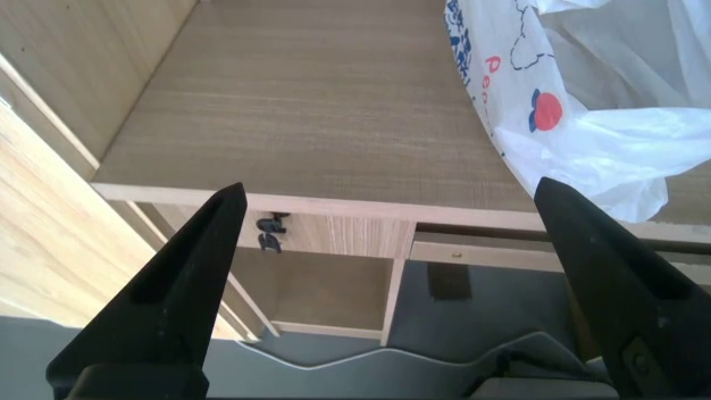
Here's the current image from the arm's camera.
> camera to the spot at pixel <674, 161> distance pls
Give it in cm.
around 28.1 centimeters
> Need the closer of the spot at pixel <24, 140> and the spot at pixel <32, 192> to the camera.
the spot at pixel <24, 140>
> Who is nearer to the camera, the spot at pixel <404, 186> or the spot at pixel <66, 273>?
the spot at pixel <404, 186>
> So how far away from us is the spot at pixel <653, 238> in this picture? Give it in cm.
around 35.9 centimeters
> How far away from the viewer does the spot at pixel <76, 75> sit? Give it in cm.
around 35.5 centimeters
